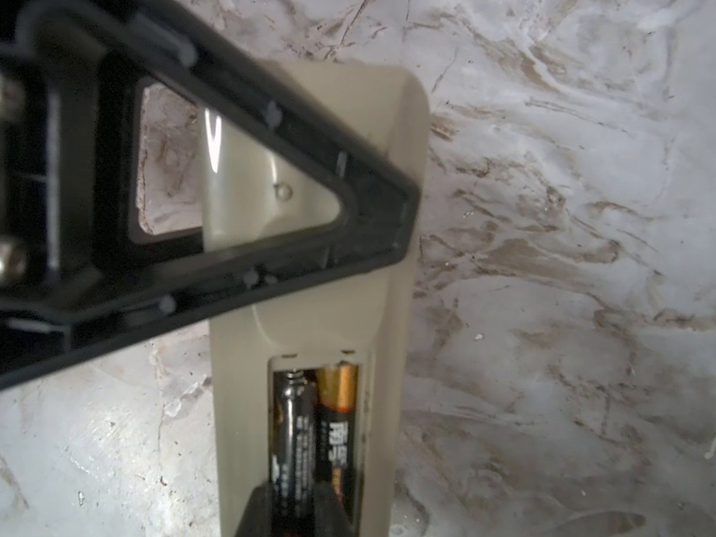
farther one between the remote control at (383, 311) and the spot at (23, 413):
spot at (23, 413)
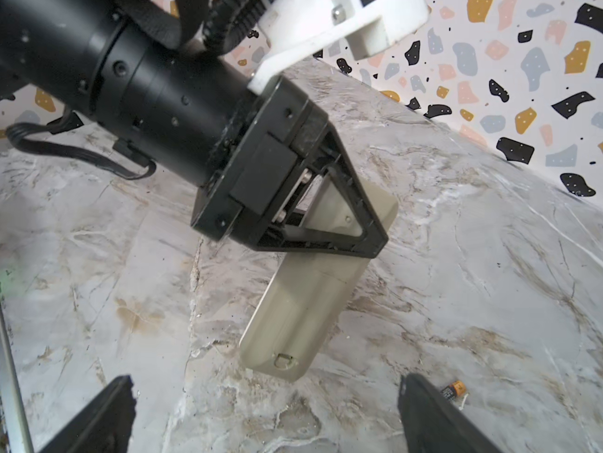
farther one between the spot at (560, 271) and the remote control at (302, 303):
spot at (560, 271)
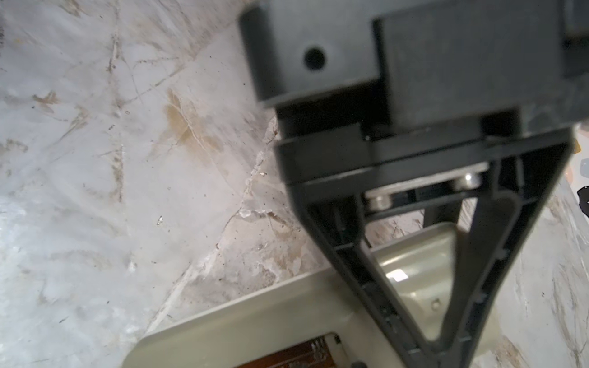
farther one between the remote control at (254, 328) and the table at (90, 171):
table
